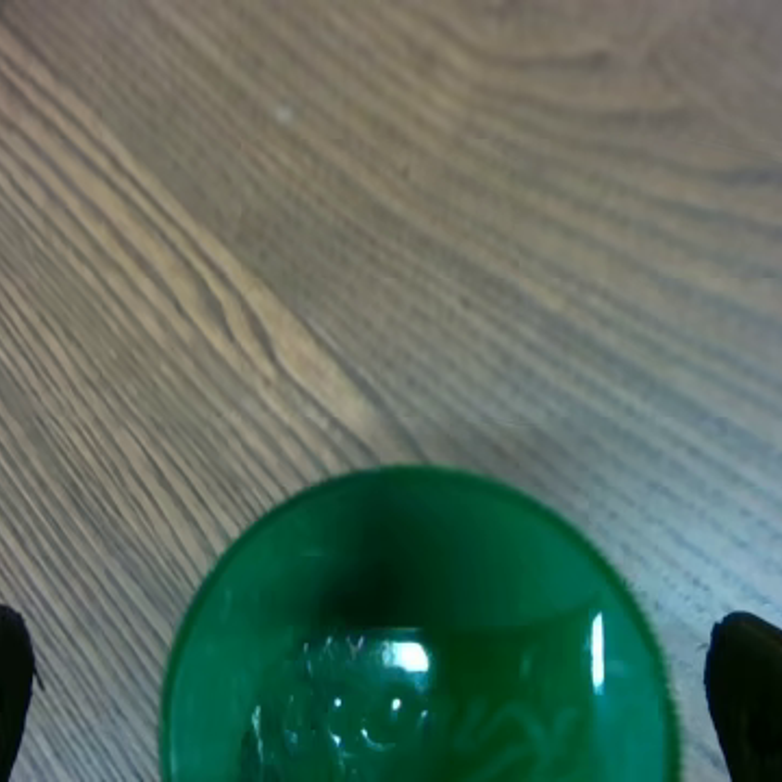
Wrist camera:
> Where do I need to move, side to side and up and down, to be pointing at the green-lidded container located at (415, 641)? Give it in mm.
Move the gripper 6 mm to the right and 5 mm up.
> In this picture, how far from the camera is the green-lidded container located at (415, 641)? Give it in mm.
I'd estimate 88 mm.
